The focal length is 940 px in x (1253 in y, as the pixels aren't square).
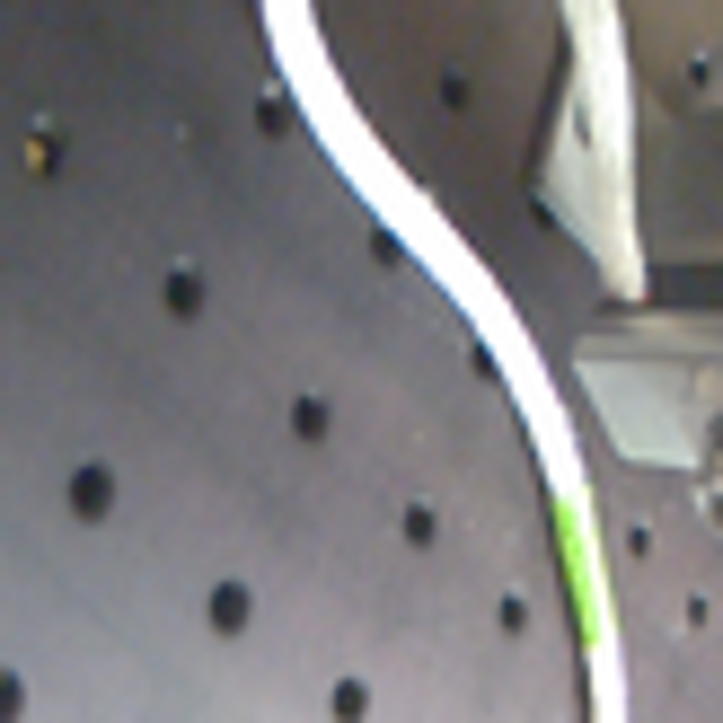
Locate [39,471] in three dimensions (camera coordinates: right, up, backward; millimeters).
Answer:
(-42, -11, -119)

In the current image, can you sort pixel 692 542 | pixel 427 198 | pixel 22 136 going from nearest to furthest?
pixel 22 136 < pixel 427 198 < pixel 692 542

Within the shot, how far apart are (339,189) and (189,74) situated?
0.089ft

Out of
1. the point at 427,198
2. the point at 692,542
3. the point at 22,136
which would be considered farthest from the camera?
the point at 692,542

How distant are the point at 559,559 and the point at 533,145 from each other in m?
0.057

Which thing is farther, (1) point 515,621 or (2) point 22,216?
(1) point 515,621

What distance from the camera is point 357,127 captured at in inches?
5.50

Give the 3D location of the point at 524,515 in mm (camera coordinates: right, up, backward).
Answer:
(29, -21, -163)

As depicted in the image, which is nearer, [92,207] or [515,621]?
[92,207]

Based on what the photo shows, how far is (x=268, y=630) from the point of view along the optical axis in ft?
0.447

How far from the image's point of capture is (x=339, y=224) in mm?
143

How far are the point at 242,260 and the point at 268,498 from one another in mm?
26

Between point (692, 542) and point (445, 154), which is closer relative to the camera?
point (445, 154)

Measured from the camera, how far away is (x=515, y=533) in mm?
162

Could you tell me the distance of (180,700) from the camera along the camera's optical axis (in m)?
0.128

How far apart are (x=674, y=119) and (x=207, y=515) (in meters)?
0.110

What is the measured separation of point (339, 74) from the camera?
14.4cm

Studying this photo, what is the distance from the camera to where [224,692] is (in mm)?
132

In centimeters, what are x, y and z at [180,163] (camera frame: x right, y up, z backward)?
(-2.6, 2.1, -13.0)

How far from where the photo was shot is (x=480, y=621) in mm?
158

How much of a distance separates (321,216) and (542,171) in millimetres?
46

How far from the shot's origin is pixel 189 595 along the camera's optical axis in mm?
130

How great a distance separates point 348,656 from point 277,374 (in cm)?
3.5
